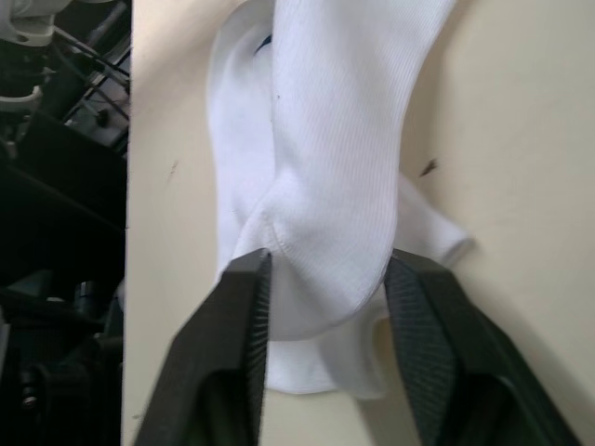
**Question:** How far is point (x=144, y=249) from where the picture was taken, in cm? A rough figure will do. Leave out the unit.
**Answer:** 21

**Question:** Checking: how far is point (x=481, y=185) from my camera right now, in cm? A rough figure will do. Leave out the unit.
**Answer:** 12

**Question:** How far off is point (x=231, y=44) from whoever took this picture, in cm? A rough figure will do. Leave out the unit.
**Answer:** 22

**Question:** I'd like the distance from the camera to point (x=397, y=283). (Unit: cm) A rough figure will do. Leave out the unit.
**Answer:** 8

**Question:** How much distance separates the camera from point (x=510, y=318), in cm? A rough figure will do. Leave out the unit.
**Answer:** 10

**Question:** What's the depth of point (x=175, y=170) in this frame, in cm? A rough figure will do. Leave out the unit.
**Answer:** 22

